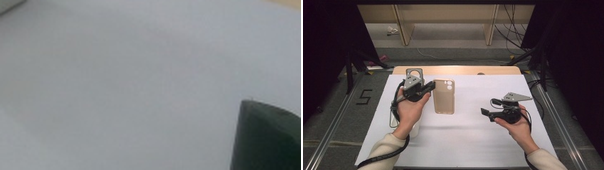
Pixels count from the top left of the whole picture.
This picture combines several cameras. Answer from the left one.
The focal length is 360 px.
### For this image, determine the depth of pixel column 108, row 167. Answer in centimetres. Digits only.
24.7

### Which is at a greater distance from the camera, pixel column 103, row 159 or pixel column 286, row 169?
pixel column 103, row 159

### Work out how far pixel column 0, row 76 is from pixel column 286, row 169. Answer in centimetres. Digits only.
28.1

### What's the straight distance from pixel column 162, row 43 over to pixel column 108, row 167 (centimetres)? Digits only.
14.3

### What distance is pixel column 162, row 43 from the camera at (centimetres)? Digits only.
34.6

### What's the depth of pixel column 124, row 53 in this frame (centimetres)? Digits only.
33.5

